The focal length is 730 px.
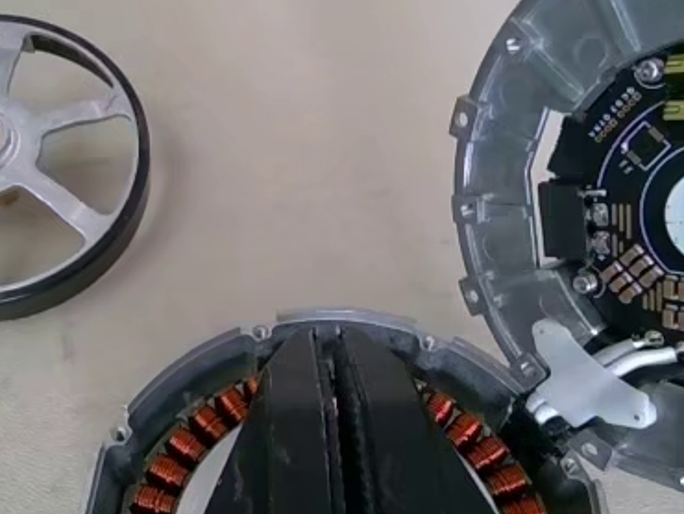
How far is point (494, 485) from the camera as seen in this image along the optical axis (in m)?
0.137

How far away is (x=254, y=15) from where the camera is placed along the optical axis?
0.267 metres

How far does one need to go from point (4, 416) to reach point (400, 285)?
0.334ft

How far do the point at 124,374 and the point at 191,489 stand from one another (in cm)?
4.9

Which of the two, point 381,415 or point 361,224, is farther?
point 361,224

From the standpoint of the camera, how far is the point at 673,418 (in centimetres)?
12.2

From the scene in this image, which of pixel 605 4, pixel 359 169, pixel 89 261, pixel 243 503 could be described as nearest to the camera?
pixel 243 503

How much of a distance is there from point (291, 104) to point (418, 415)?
17.4 centimetres

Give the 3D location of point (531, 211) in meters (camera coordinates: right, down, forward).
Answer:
(0.033, -0.008, 0.135)

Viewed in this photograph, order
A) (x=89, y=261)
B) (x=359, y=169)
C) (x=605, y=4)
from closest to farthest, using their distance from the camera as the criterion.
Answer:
(x=605, y=4)
(x=89, y=261)
(x=359, y=169)

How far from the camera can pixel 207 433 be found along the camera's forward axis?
136 millimetres

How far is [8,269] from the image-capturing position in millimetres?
187

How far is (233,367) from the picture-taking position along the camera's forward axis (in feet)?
0.477

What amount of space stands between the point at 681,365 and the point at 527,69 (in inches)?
2.10

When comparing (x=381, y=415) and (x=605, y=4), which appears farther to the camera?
(x=605, y=4)

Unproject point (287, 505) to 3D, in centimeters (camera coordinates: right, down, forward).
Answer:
(-0.5, 2.2, 6.6)

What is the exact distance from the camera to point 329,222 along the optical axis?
0.206 m

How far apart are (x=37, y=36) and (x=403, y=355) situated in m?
0.131

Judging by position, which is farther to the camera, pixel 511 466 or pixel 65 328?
pixel 65 328

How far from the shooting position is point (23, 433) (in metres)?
0.158

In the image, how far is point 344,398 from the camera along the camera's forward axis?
0.274 feet

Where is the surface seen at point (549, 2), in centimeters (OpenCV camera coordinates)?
(3.3, -4.1, 12.2)
